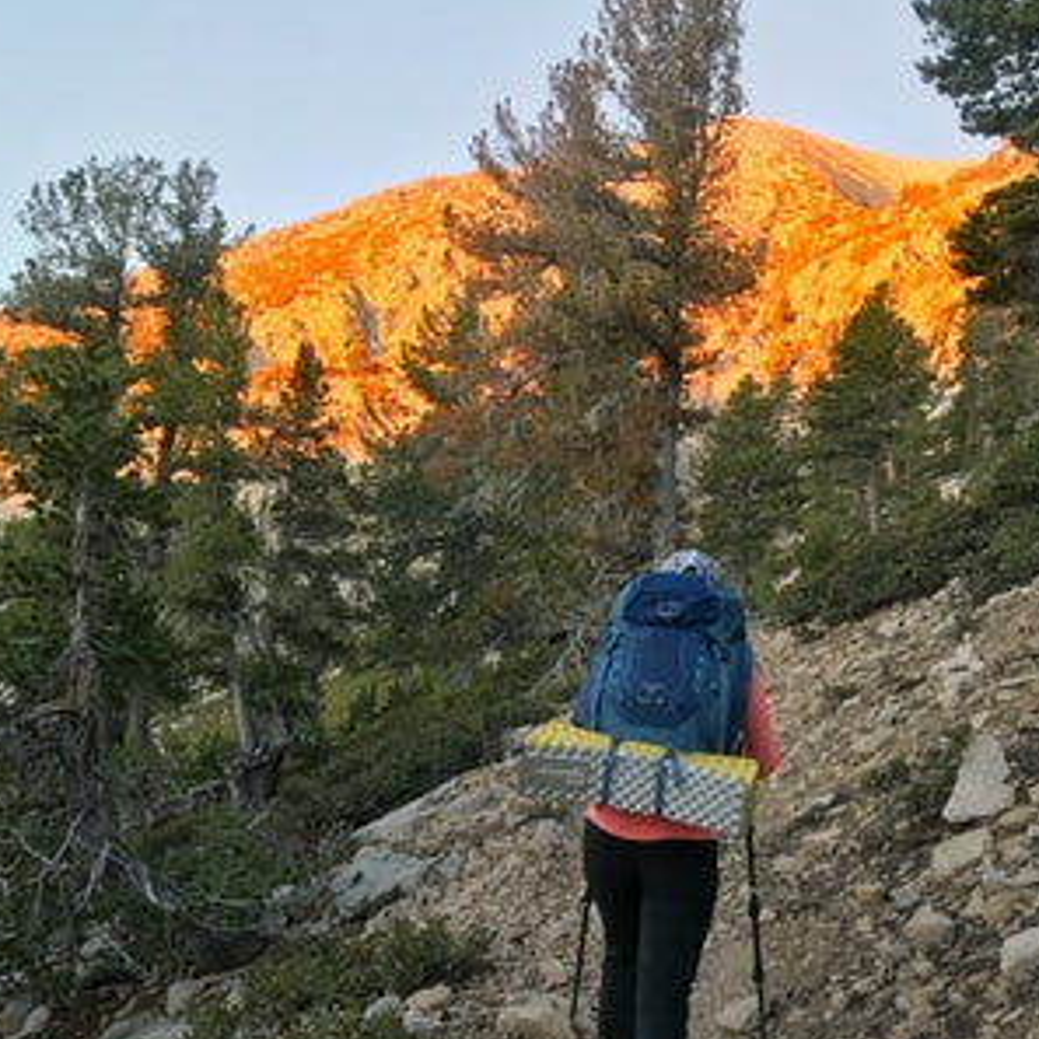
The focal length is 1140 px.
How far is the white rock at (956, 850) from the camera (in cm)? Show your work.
Edge pixels: (929, 863), (991, 842)
Actual span ≈ 33.6 cm
Apparent span = √((991 − 929)² + (863 − 842)²) = 65 px
Depth = focal length × actual span ÷ apparent span = 1140 × 33.6 ÷ 65 = 589.3 cm
